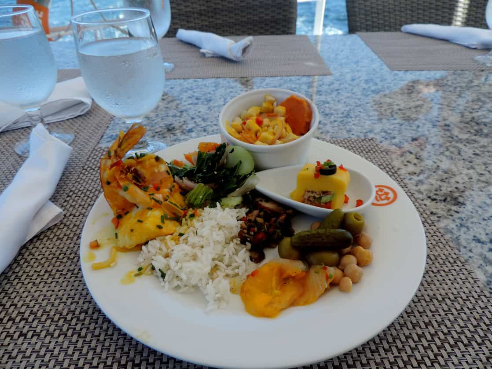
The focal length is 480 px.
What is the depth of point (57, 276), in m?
0.414
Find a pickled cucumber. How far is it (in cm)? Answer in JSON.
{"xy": [322, 239], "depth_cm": 38.9}
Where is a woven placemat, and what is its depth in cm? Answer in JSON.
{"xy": [251, 65], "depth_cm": 77.7}
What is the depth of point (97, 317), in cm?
38.0
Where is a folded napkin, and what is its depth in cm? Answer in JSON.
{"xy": [217, 44], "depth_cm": 78.4}
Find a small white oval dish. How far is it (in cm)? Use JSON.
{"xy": [288, 183], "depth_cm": 46.8}
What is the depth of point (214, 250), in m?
0.402
